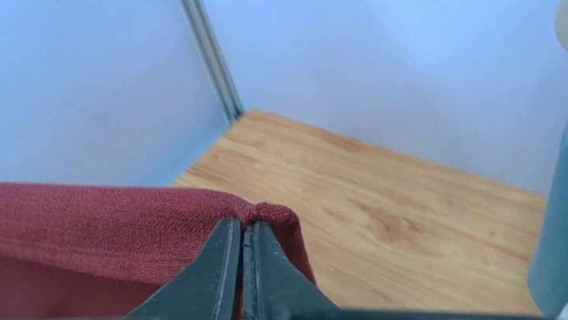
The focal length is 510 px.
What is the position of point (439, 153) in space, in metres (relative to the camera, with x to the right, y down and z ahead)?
(0.249, -0.010, 0.841)

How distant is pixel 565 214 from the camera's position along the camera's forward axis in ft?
1.582

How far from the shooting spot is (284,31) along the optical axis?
87.8cm

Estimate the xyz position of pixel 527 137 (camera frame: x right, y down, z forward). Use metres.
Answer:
(0.330, -0.030, 0.716)

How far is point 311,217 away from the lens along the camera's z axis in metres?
0.836

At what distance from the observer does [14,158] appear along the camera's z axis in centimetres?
78.4

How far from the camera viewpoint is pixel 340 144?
3.116 feet

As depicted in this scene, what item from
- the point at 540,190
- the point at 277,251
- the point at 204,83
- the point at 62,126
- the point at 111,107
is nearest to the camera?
the point at 277,251

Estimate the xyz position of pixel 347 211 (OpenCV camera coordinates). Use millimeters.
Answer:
(101, 83, 829)

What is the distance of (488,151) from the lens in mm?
778

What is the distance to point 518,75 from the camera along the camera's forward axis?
2.171ft

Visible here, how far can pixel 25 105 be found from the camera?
0.777 metres

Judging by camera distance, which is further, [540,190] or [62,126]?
[62,126]

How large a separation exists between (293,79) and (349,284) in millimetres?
401

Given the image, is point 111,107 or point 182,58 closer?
point 111,107

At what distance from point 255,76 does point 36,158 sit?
44.4 cm

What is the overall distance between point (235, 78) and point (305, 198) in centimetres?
33.9

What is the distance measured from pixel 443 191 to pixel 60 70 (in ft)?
2.126

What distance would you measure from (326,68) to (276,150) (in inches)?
7.63

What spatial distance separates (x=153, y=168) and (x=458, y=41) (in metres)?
0.616

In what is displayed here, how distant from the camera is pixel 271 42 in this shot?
3.015ft

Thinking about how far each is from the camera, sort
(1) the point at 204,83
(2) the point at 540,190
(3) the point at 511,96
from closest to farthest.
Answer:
(3) the point at 511,96
(2) the point at 540,190
(1) the point at 204,83

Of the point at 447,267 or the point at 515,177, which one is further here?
the point at 515,177
